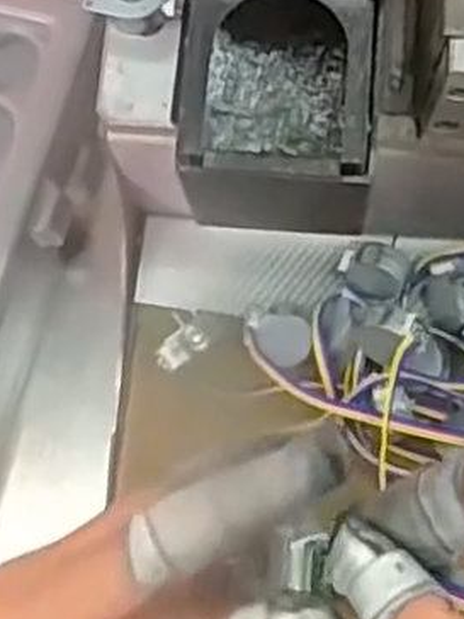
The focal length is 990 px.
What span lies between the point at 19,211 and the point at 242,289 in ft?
0.34

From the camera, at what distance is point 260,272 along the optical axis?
428 millimetres

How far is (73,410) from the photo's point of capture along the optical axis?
1.745 ft

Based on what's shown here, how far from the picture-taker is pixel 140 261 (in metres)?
0.43

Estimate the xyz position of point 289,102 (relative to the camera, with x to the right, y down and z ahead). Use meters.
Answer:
(0.019, -0.068, 0.321)

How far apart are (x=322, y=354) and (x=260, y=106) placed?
0.12 meters

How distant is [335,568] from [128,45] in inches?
7.72

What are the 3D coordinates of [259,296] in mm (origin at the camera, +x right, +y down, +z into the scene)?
(12, -6, 426)

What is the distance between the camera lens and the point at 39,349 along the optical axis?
1.689ft

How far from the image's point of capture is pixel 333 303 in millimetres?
417

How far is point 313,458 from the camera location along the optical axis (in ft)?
0.73

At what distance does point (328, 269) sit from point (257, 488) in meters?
0.21

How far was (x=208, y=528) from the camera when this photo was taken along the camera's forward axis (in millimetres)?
219

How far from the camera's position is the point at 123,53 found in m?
0.34

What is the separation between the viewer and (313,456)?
0.727 ft

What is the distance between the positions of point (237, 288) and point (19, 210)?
103mm

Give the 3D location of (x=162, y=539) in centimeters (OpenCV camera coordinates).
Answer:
(-1.5, 5.0, 22.0)

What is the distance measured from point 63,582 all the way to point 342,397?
199 mm
